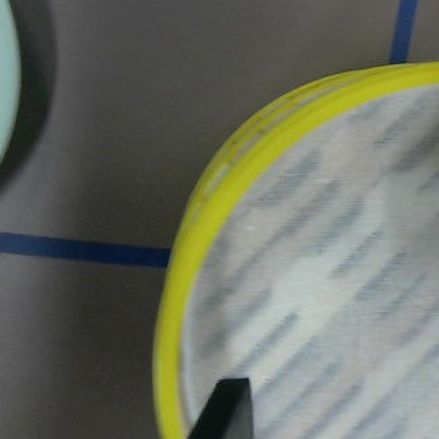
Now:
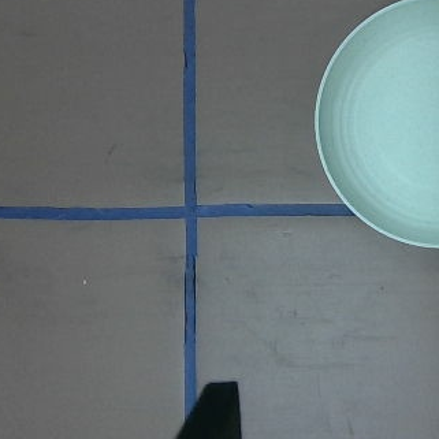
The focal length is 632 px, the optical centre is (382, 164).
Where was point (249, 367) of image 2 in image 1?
out of view
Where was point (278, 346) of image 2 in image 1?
out of view
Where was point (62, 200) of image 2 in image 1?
out of view
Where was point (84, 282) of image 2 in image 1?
out of view
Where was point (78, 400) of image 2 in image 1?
out of view
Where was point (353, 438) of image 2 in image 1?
out of view
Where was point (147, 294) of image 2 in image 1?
out of view
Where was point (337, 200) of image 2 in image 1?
out of view
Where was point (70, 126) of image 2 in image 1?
out of view
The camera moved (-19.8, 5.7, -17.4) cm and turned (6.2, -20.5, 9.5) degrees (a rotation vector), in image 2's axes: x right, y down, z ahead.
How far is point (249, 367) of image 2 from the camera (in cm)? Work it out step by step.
Match in image 1: out of view, so can't triangulate
Depth by eye: about 53.6 cm
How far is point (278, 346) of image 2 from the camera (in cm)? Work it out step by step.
Match in image 1: out of view, so can't triangulate
Depth by eye: about 53.4 cm
